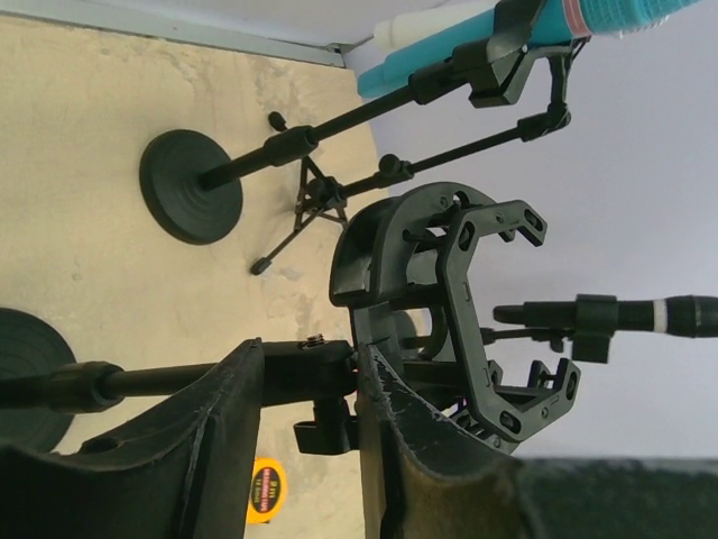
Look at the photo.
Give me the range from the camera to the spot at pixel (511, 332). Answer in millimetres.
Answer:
about 616mm
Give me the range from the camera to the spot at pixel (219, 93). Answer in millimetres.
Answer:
about 506mm
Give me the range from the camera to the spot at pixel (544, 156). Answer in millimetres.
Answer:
about 681mm
